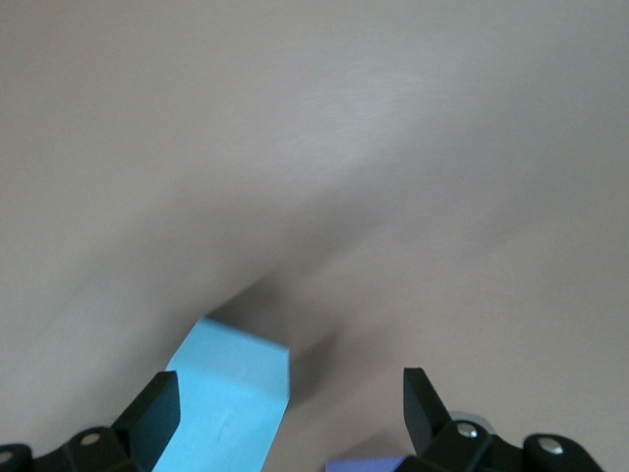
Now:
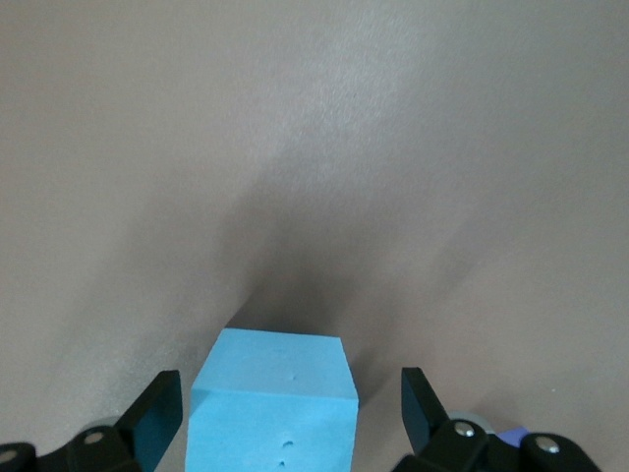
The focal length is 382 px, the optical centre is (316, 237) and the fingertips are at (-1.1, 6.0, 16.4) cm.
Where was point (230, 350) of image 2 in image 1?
[200, 340]
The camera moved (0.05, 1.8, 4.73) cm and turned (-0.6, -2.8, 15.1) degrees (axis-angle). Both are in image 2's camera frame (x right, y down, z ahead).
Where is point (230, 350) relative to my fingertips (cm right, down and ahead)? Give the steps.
Same point in image 1: (200, 340)
Lens distortion: small
Without the rotation = (200, 340) rotated by (0.6, 2.8, -15.1) degrees = (250, 358)
Parallax in x = 250 − 230 = 20 px
Pixels from centre = 250 − 316 = -66 px
Depth = (focal length × move right − pixels from centre × move ahead) / parallax = (382 × 0.05 − (-66) × 4.73) / 20 = (19.1 − (-312.18)) / 20 = 331.28 / 20 = 16.6 cm
Right of the camera = (x − centre x) × depth / focal length = (230 − 316) × 16.6 / 382 = -3.7 cm
Down from the camera = (y − centre y) × depth / focal length = (350 − 237) × 16.6 / 382 = 4.9 cm
From the fingertips = (right, down, depth) − fingertips = (-3.7, 4.9, 16.6) − (-1.1, 6.0, 16.4) = (-2.6, -1.1, 0.2) cm
Between the fingers? maybe
